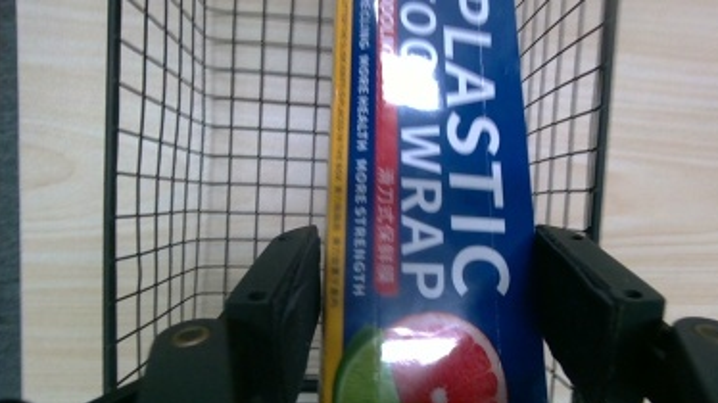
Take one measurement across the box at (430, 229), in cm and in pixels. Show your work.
True size ≈ 4.3 cm
Endpoints: (329, 229), (532, 229)
Size in pixels = 532 - 329 = 203 px
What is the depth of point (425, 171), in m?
0.087
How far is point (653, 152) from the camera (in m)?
0.216
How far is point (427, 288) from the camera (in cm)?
8.1
